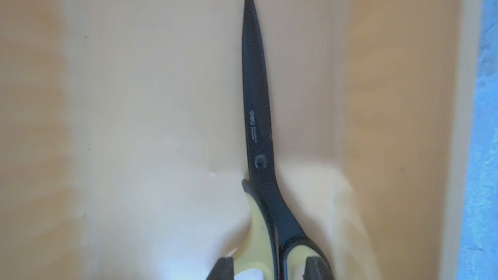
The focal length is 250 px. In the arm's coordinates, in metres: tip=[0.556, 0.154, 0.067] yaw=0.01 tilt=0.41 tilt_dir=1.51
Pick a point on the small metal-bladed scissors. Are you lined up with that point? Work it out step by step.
Small metal-bladed scissors: pixel (275, 249)
Going straight down, the gripper lands at: (270, 226)
Offset right in the image ~ 0.003 m
Offset up in the image ~ -0.012 m
Image right, in the arm's axes = (cos(yaw), sin(yaw)) = (cos(0.01), sin(0.01)) = (1.000, 0.010)
Image up, in the arm's axes = (-sin(yaw), cos(yaw)) = (-0.010, 1.000)
Move = offset right * image right + offset up * image up = 0.003 * (1.000, 0.010) + (-0.012) * (-0.010, 1.000) = (0.003, -0.012) m
Goal = tip + move = (0.556, 0.154) + (0.003, -0.012) = (0.559, 0.142) m
Distance to move = sqrt(0.003**2 + (-0.012)**2) = 0.012 m
Lined up (within 0.02 m)? 0.012 < 0.02, so yes
